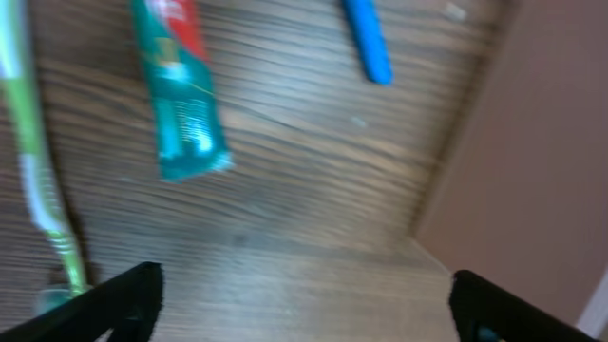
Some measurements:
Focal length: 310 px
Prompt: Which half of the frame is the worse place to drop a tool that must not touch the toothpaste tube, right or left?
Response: Left.

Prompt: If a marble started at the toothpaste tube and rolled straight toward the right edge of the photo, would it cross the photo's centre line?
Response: Yes.

